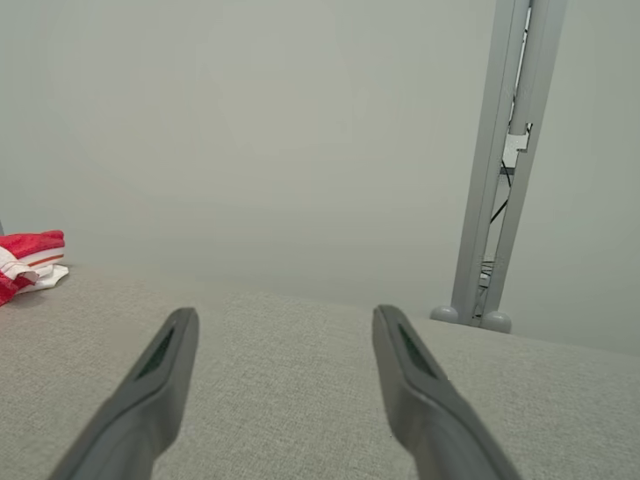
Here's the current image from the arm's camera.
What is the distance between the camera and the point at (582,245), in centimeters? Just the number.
57.2
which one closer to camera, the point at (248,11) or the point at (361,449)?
point at (361,449)
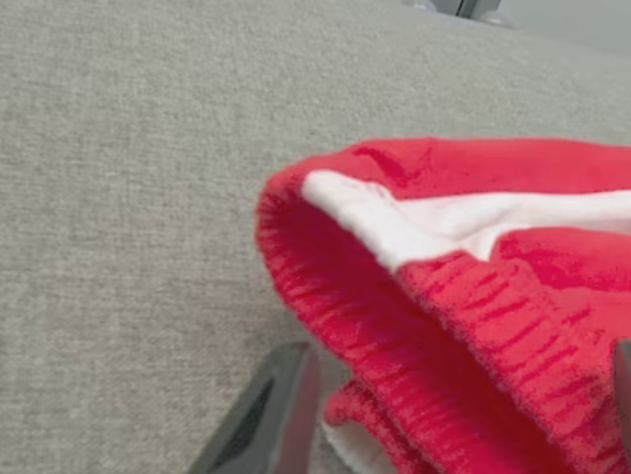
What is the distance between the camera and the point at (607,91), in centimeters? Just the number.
29.9
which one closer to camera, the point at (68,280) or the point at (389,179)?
point at (389,179)
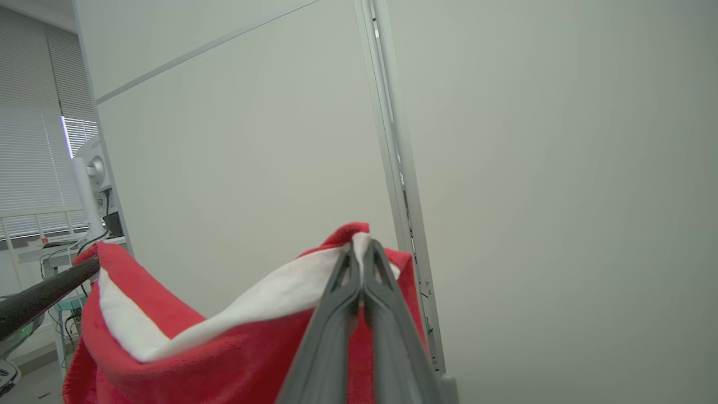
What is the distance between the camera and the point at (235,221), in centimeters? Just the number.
82.4
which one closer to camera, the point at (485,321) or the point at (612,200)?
point at (612,200)
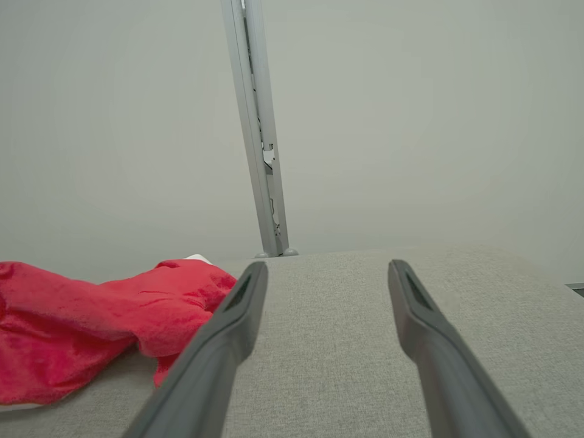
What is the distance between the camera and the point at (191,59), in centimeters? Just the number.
61.4
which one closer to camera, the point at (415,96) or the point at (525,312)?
point at (525,312)
